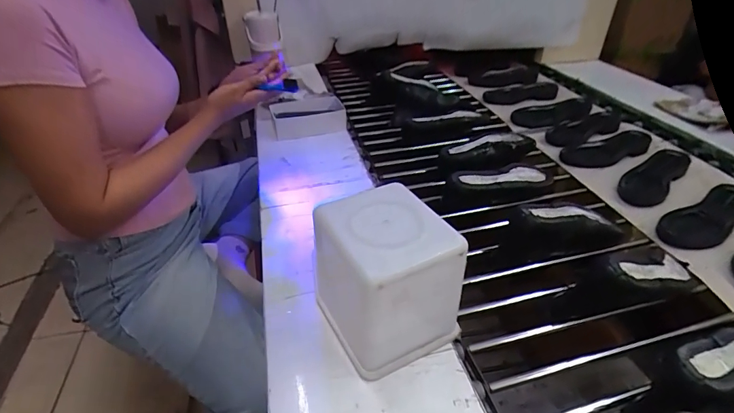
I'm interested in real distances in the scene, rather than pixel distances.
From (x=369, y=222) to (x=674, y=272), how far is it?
464 millimetres

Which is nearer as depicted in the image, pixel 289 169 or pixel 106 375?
pixel 289 169

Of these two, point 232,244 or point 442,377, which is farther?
point 232,244

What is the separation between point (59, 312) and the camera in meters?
1.52

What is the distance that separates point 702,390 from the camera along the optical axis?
1.360 feet

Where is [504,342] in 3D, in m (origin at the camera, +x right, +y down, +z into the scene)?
(0.192, 0.190, 0.559)

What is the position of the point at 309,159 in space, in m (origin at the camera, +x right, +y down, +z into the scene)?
(-0.132, -0.109, 0.925)

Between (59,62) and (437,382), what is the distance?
60.4 centimetres

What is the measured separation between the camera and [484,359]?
555mm

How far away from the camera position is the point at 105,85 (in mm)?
606

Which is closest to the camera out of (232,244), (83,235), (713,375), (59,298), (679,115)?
(713,375)

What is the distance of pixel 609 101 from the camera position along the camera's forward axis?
48.90 inches

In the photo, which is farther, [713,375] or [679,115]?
[679,115]

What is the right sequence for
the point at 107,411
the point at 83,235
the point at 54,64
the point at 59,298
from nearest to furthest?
the point at 54,64, the point at 83,235, the point at 107,411, the point at 59,298

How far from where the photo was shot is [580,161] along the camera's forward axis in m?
0.98

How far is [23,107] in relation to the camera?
472 mm

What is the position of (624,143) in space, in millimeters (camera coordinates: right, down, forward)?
(628, -153, 977)

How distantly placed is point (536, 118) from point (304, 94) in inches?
25.69

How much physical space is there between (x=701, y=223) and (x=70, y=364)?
1877 mm

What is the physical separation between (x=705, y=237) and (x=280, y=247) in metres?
0.75

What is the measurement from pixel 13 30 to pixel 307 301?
46.9 cm

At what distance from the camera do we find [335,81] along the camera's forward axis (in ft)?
4.53

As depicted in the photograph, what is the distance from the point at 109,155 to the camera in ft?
2.08
